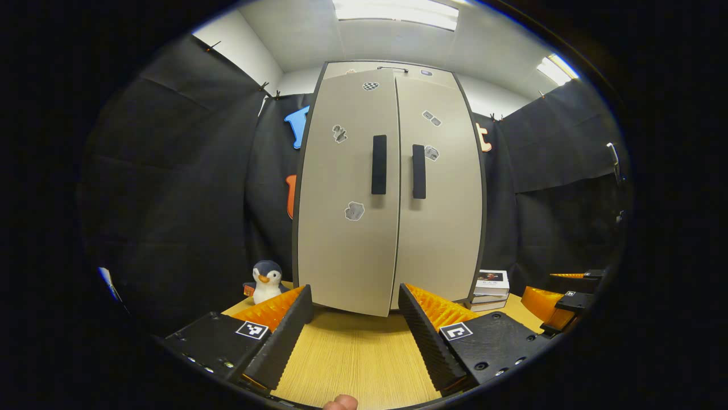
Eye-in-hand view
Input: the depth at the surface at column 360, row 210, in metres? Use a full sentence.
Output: The surface at column 360, row 210 has a depth from the camera of 0.396m.
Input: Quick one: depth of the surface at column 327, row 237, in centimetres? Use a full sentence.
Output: The z-distance from the camera to the surface at column 327, row 237 is 41.0cm.
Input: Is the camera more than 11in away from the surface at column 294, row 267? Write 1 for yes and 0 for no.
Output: 1
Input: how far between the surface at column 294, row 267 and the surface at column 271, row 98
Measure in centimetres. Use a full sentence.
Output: The estimated distance from the surface at column 271, row 98 to the surface at column 294, row 267 is 123.8cm.
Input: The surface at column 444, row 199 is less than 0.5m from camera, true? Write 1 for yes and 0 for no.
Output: 1
